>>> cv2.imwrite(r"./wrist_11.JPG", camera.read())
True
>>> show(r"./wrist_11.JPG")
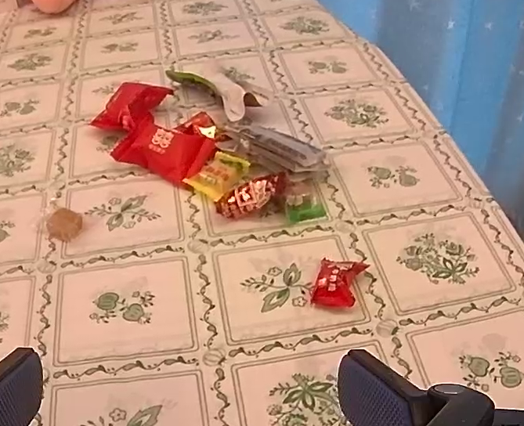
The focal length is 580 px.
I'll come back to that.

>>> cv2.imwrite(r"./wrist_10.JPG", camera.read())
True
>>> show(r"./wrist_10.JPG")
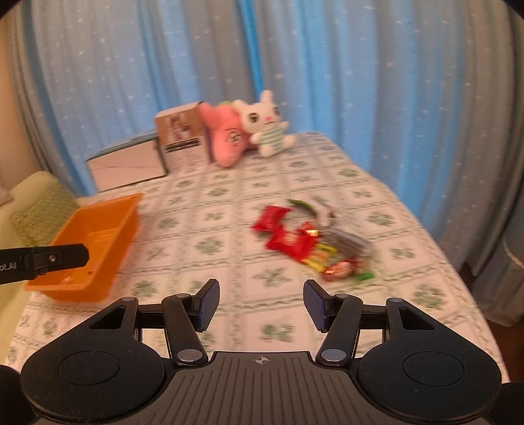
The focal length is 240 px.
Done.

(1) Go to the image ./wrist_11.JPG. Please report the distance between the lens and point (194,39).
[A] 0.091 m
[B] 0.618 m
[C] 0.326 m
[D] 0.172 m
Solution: B
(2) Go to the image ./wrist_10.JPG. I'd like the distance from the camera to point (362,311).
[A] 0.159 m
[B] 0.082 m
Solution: B
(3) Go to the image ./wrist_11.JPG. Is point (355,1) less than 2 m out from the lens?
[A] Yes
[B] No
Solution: A
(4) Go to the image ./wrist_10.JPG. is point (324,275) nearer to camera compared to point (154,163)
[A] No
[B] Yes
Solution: B
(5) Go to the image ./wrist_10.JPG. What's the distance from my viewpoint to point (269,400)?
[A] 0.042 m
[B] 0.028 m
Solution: A
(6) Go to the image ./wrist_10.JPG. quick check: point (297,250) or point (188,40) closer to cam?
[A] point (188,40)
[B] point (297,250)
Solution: B
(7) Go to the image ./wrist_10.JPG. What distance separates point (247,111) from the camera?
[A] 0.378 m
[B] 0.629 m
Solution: B
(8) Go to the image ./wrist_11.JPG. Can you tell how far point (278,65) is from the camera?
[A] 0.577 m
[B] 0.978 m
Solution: A
